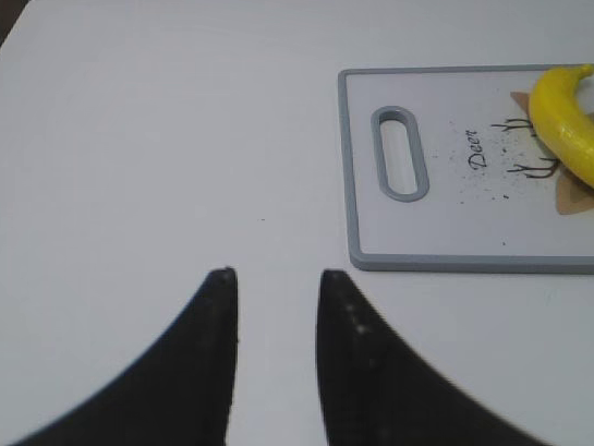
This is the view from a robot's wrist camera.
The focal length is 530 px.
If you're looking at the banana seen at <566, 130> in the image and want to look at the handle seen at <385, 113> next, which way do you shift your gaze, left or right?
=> left
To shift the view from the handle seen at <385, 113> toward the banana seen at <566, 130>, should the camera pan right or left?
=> right
